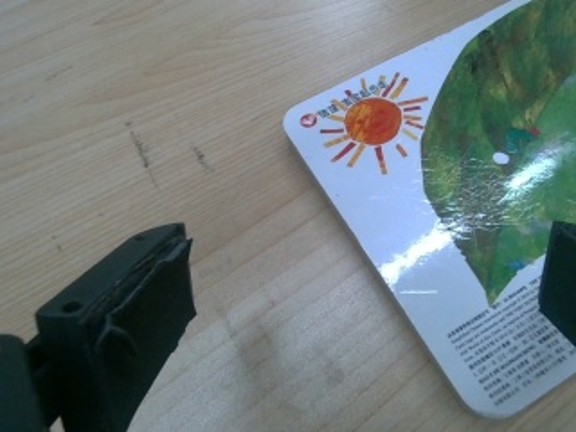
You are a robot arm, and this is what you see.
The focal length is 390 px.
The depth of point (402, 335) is 122 mm.
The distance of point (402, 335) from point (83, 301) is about 93 mm.
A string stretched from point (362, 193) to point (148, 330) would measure 84 mm.
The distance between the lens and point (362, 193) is 136 mm.
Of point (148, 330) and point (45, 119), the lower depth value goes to point (148, 330).
